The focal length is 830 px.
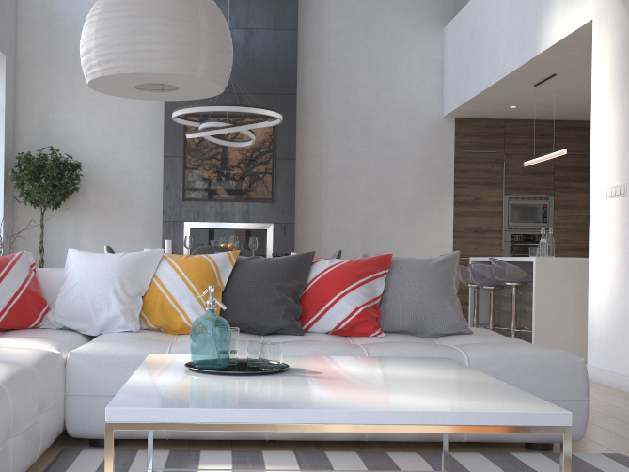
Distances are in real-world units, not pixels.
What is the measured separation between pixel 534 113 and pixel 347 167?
2192mm

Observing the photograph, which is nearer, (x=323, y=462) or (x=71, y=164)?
(x=323, y=462)

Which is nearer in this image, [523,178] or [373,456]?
[373,456]

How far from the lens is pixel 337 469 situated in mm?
3102

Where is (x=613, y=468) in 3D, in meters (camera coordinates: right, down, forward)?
(1.14, 0.89, 3.26)

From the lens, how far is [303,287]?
412 cm

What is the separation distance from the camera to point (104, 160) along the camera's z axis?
9.59 meters

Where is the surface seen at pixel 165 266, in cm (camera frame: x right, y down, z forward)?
(-74, 15, 409)

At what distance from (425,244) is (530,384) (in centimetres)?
651

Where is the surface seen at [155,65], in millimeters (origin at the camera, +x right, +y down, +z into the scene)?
(-575, -617, 2999)

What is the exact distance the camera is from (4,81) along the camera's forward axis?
9064 millimetres

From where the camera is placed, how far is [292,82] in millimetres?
9527

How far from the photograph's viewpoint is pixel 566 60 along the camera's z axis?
7.21 meters

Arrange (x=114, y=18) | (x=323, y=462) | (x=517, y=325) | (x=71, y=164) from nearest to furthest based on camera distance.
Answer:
(x=114, y=18) → (x=323, y=462) → (x=517, y=325) → (x=71, y=164)

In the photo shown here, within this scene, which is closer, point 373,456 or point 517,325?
point 373,456

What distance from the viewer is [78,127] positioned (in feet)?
31.4

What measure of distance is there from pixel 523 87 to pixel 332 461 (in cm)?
593

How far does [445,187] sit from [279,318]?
6355mm

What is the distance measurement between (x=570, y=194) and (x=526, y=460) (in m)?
7.28

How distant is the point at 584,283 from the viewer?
6992 mm

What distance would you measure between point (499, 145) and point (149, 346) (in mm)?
7412

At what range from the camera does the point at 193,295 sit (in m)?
3.95

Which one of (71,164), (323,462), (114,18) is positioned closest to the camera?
(114,18)
